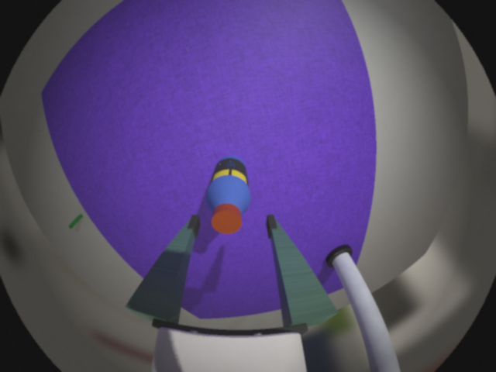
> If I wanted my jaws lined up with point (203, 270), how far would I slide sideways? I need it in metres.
left by 0.106 metres
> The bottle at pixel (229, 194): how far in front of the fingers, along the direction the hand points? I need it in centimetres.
about 1.6 centimetres
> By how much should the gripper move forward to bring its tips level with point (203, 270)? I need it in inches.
about 4.6 inches
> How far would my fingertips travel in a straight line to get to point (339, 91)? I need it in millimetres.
about 275 millimetres
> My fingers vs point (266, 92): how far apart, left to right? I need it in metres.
right by 0.050 metres
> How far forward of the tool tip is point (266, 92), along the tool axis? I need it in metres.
about 0.138 metres
